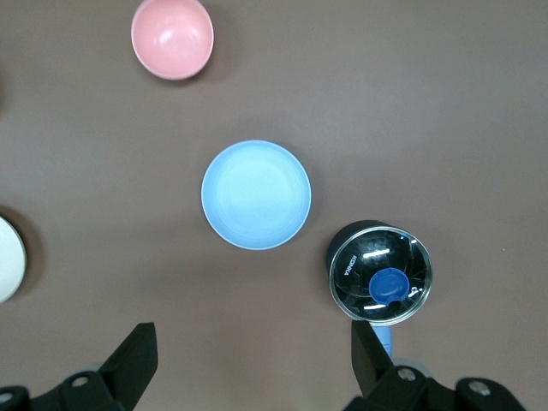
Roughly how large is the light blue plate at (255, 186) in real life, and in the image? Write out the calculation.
True size ~ 19.8 cm
Edge pixels: (201, 195), (311, 195)
Size in pixels = 311 - 201 = 110 px
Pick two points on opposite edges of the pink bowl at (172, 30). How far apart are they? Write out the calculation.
True size ~ 13.5 cm
Edge pixels: (132, 39), (212, 39)
Size in pixels = 212 - 132 = 80 px
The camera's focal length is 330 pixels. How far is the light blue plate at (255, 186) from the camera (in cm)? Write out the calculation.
Depth = focal length * true size / size in pixels = 330 * 19.8 / 110 = 59.4 cm
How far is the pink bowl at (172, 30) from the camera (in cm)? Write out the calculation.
Depth = focal length * true size / size in pixels = 330 * 13.5 / 80 = 55.7 cm
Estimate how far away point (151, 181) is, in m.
0.620
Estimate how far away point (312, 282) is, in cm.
63.9
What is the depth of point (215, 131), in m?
0.606
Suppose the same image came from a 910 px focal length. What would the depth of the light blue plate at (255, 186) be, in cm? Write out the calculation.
Depth = focal length * true size / size in pixels = 910 * 19.8 / 110 = 163.8 cm
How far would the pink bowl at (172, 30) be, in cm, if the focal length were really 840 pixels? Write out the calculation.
Depth = focal length * true size / size in pixels = 840 * 13.5 / 80 = 141.8 cm
